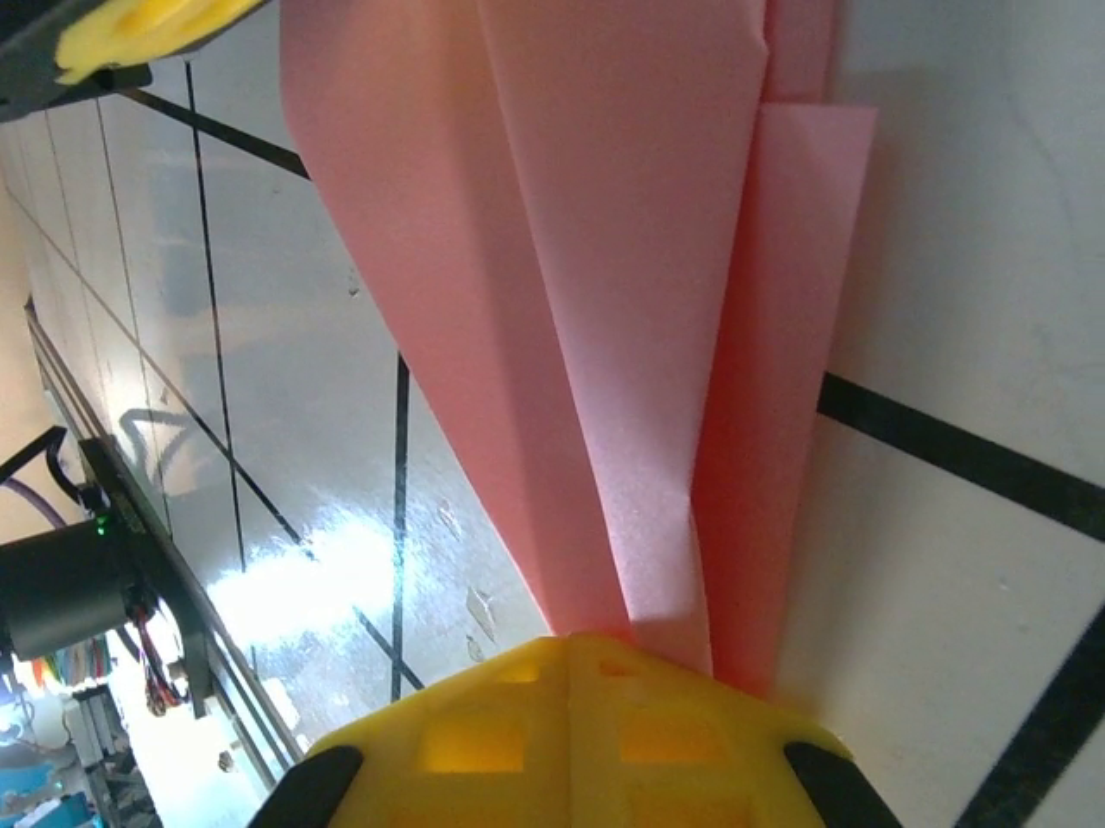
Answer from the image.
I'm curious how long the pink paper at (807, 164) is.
around 6.1 cm
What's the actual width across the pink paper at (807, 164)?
About 1.1 cm, judging by the image.
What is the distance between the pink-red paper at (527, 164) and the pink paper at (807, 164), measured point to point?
About 3.2 cm, straight-line.
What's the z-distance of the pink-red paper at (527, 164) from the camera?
I'd estimate 7.8 cm.
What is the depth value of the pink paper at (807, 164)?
It's roughly 5.9 cm from the lens.
